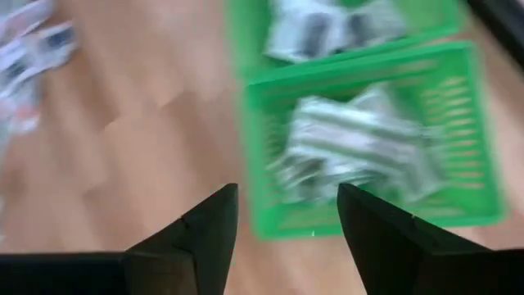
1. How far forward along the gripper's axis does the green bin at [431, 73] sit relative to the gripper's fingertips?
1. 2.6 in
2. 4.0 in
2. 4.0 in
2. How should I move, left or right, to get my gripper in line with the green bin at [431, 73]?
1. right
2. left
1. right
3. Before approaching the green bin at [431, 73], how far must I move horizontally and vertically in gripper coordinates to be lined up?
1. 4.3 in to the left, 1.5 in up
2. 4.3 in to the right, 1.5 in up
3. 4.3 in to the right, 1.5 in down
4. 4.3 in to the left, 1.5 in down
2. 4.3 in to the right, 1.5 in up
